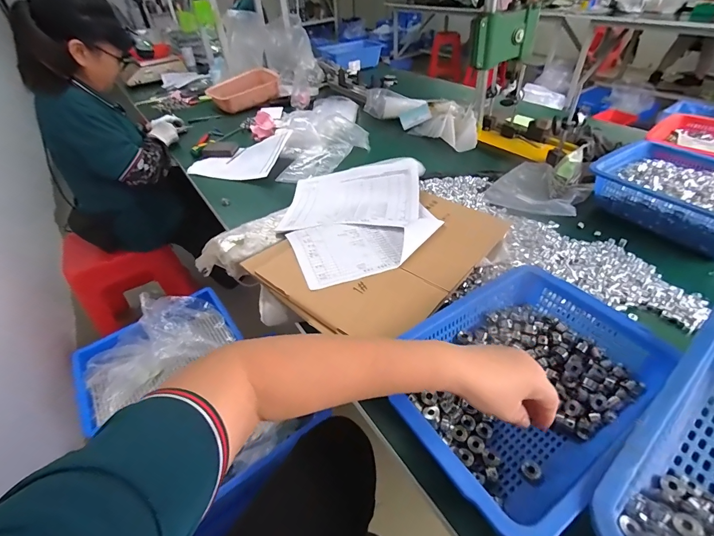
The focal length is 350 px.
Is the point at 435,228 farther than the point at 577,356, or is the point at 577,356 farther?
the point at 435,228

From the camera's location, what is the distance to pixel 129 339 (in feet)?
3.362

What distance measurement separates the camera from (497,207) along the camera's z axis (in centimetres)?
78.6

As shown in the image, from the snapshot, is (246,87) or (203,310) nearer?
(203,310)

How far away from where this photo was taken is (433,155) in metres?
1.140

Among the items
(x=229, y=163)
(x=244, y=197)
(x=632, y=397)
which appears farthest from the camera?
(x=229, y=163)

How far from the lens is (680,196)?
27.32 inches

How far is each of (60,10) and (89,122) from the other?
23.9cm

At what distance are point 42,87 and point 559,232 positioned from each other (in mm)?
1244

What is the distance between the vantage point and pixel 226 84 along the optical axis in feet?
4.728

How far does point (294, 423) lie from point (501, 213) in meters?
0.670

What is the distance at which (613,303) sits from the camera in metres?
0.575

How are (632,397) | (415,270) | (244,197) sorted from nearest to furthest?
(632,397) → (415,270) → (244,197)

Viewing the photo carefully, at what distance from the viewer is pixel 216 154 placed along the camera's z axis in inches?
44.10

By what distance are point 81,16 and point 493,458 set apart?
1256mm

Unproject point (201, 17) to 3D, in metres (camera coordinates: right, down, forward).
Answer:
(-0.609, -0.979, 1.363)

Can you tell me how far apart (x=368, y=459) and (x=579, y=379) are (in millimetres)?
371

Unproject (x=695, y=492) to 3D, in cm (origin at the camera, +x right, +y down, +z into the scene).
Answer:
(35.0, 23.2, 36.3)

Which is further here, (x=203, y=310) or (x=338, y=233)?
(x=203, y=310)

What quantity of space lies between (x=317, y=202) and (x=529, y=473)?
0.615 meters

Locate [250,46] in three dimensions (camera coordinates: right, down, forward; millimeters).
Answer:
(-446, -925, 1454)

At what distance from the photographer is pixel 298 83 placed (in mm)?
1339

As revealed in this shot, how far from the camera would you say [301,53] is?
1485 millimetres
